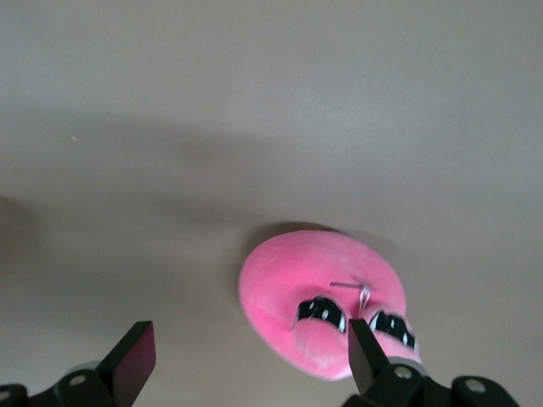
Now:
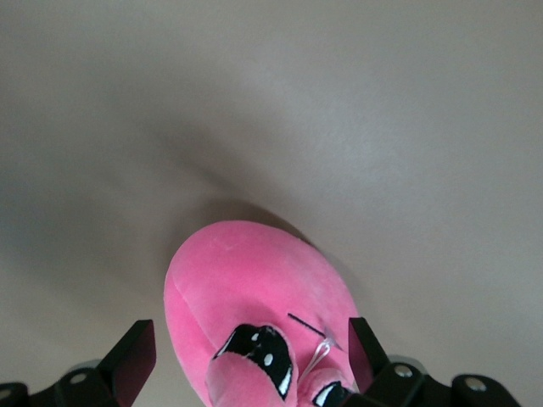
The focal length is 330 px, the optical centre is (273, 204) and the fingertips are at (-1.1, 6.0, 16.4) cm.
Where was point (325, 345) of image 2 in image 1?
[365, 292]
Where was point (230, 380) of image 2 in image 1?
[306, 334]
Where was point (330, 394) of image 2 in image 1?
[378, 319]
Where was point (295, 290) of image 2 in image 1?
[328, 266]
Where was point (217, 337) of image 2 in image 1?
[290, 318]
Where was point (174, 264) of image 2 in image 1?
[242, 288]
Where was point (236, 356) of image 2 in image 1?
[304, 320]
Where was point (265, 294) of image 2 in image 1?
[309, 278]
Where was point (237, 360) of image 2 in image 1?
[305, 322]
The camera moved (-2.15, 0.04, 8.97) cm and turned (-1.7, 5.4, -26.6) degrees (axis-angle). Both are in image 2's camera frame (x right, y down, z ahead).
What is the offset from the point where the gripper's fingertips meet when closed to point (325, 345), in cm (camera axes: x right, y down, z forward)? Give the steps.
Same point in image 1: (365, 292)
Lens distortion: small
With the camera's turn undone = (365, 292) rotated by (1.7, -5.4, 26.6) degrees = (287, 305)
Shift in y = 305 - 345 = -40 px
Pixels from centre = 305 - 204 = 101 px
Depth = (focal length * move down - pixels from centre * move ahead) / shift = (330 * 0.04 - 101 * 8.97) / (-40) = (13.2 - 905.97) / (-40) = -892.77 / (-40) = 22.3 cm
Right of the camera = (x - centre x) * depth / focal length = (325 - 273) * 22.3 / 330 = 3.5 cm
Down from the camera = (y - centre y) * depth / focal length = (345 - 204) * 22.3 / 330 = 9.5 cm
From the fingertips = (right, down, depth) - fingertips = (3.5, 9.5, 22.3) - (-1.1, 6.0, 16.4) = (4.6, 3.5, 5.9) cm
Between the fingers? no
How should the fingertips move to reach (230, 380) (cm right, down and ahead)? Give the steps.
Same point in image 1: (306, 334)
Lens distortion: small
With the camera's turn undone = (306, 334) rotated by (1.7, -5.4, 26.6) degrees = (217, 318)
Shift in y = 318 - 380 = -62 px
Pixels from centre = 318 - 204 = 114 px
Depth = (focal length * move down - pixels from centre * move ahead) / shift = (330 * 0.04 - 114 * 8.97) / (-62) = (13.2 - 1022.58) / (-62) = -1009.38 / (-62) = 16.3 cm
Right of the camera = (x - centre x) * depth / focal length = (230 - 273) * 16.3 / 330 = -2.1 cm
Down from the camera = (y - centre y) * depth / focal length = (380 - 204) * 16.3 / 330 = 8.7 cm
From the fingertips = (right, down, depth) - fingertips = (-2.1, 8.7, 16.3) - (-1.1, 6.0, 16.4) = (-1.0, 2.7, -0.1) cm
Between the fingers? no
